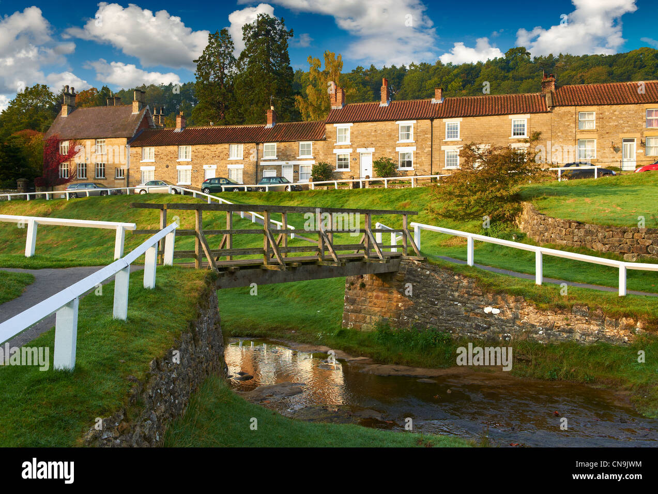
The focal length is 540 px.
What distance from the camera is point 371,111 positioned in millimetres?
44451

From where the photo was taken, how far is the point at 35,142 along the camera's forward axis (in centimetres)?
5293

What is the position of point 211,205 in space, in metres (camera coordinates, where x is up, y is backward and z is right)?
(0.76, -9.89, -2.15)

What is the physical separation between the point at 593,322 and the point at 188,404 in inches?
409

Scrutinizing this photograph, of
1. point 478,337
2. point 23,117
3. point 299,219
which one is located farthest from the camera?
point 23,117

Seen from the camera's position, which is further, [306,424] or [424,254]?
[424,254]

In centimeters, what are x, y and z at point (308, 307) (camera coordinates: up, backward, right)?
(-222, -1979, -74)

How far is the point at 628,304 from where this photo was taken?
1313 centimetres

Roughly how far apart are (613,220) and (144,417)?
18.2 meters

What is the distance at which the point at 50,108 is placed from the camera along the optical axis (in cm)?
7282

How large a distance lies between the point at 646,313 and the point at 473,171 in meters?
12.6

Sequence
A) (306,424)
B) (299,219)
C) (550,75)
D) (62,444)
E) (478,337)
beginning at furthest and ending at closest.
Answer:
(550,75) > (299,219) > (478,337) > (306,424) > (62,444)

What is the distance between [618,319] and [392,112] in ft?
109

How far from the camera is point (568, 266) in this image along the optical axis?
18.2 m

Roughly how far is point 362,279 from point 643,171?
860 inches

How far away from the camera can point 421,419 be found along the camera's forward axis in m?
10.7

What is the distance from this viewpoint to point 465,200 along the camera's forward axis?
79.3 ft

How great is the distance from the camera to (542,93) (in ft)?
135

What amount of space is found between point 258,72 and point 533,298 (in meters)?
50.4

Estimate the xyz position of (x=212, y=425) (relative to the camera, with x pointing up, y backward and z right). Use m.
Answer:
(-2.24, -6.78, -1.46)

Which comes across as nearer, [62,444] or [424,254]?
[62,444]

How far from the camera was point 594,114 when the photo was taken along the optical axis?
3958 cm
